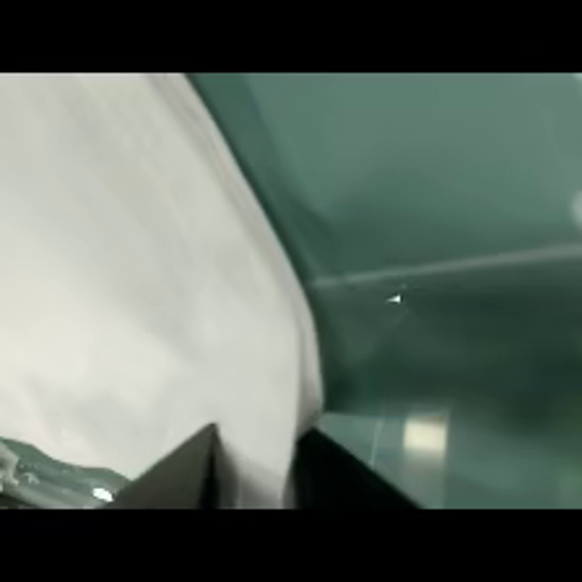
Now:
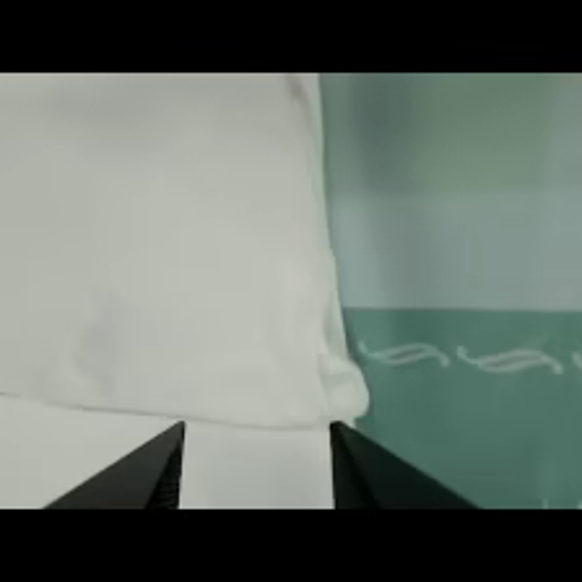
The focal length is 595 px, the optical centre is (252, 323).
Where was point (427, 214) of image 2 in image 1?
out of view
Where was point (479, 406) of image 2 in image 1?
out of view
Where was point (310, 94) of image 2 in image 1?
out of view
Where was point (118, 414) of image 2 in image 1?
out of view
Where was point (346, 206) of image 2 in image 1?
out of view
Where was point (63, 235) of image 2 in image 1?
out of view
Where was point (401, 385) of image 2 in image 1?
out of view
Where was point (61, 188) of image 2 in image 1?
out of view
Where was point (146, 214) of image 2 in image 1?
out of view
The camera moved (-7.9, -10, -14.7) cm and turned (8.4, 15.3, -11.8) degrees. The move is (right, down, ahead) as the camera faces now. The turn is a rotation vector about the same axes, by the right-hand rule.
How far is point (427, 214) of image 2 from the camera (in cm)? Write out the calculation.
In image 1: out of view, so can't triangulate
Estimated depth ≈ 19.7 cm
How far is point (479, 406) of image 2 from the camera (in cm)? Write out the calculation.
In image 1: out of view, so can't triangulate
Estimated depth ≈ 22.5 cm
